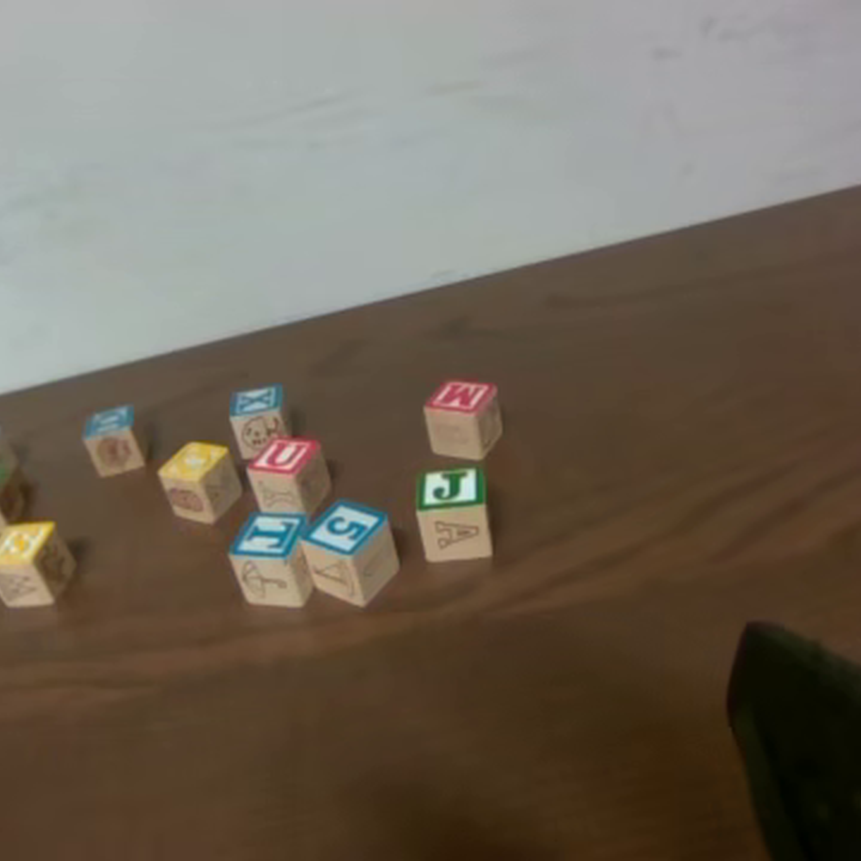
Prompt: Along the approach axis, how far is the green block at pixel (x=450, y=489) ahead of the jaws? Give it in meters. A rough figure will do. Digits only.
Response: 0.23

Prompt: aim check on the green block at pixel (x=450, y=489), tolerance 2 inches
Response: no

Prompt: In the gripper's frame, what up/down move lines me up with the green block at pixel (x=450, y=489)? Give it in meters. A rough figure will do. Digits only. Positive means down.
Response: 0.10

